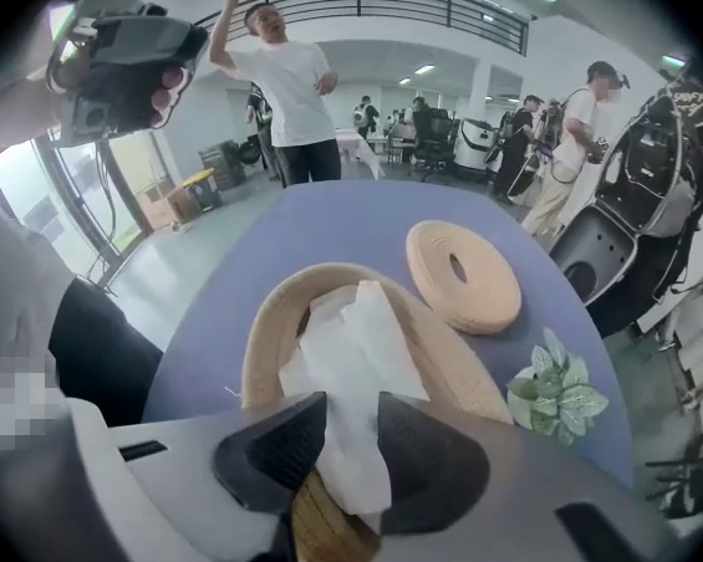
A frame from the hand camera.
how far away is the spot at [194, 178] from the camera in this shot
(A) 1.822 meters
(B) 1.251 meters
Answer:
A
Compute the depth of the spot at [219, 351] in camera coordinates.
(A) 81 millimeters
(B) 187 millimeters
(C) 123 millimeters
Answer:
B
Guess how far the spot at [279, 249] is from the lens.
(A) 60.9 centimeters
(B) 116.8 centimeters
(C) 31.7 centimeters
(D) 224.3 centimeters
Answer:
C
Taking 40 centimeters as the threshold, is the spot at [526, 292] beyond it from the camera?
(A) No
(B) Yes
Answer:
A
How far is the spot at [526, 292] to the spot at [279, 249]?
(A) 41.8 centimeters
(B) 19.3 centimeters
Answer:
A
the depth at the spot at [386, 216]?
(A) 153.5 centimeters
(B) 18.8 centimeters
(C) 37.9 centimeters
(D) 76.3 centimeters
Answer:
C
